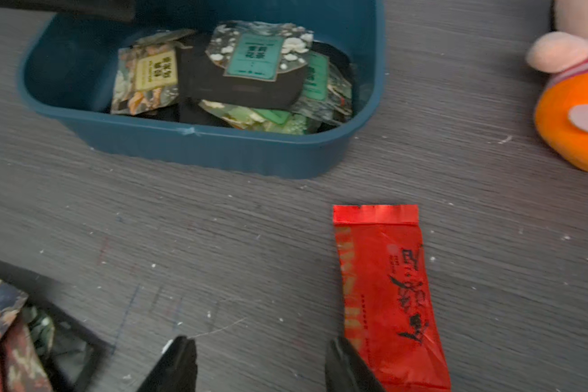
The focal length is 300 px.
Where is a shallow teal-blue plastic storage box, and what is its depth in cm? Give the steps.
Location: (205, 153)
Edges: (30, 46), (385, 76)
Apparent size = √((385 - 30)² + (76 - 46)²) = 356 px
Actual size ≈ 24.1 cm
Distance = focal length × actual size / apparent size = 300 × 24.1 / 356 = 20.3 cm
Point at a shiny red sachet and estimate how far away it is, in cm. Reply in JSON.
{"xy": [386, 302], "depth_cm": 17.3}
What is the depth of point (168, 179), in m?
0.23
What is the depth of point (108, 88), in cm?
26.1
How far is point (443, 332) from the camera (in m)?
0.17
